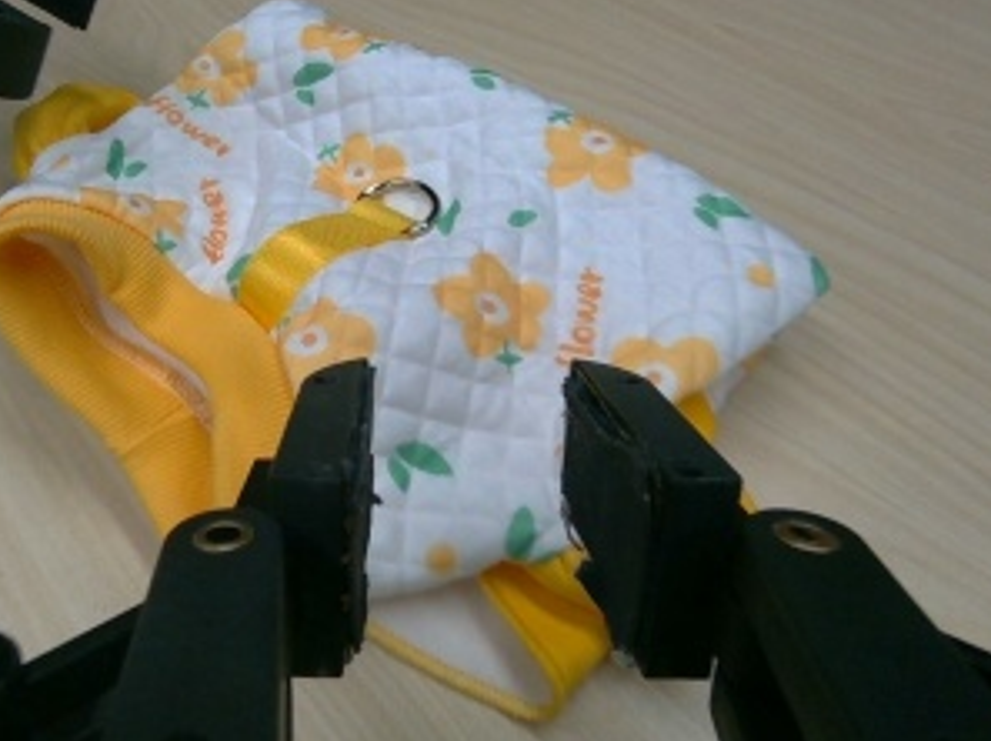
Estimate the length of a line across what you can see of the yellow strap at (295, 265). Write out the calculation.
Actual size ≈ 4.8 cm
Endpoints: (240, 303), (384, 206)
Apparent size = √((384 - 240)² + (303 - 206)²) = 174 px
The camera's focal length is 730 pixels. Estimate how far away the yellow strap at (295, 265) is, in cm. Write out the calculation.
Depth = focal length × actual size / apparent size = 730 × 4.8 / 174 = 20.1 cm
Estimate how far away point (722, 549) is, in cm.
6.8
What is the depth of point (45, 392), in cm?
20.8
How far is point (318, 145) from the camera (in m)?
0.23
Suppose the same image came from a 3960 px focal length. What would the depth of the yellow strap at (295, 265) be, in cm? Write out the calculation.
Depth = focal length × actual size / apparent size = 3960 × 4.8 / 174 = 109.2 cm
